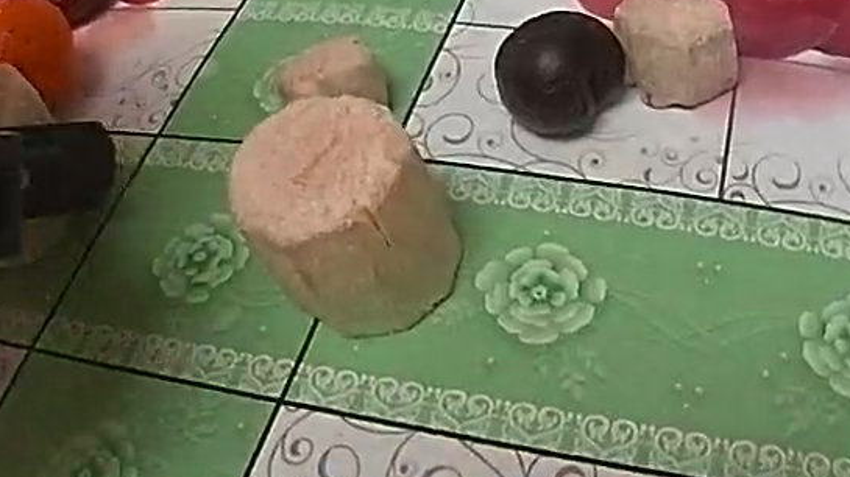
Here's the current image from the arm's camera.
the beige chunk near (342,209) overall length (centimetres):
4.5
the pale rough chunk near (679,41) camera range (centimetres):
18.1
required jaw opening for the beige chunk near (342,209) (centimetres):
3.0
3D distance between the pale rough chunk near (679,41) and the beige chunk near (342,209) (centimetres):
7.9
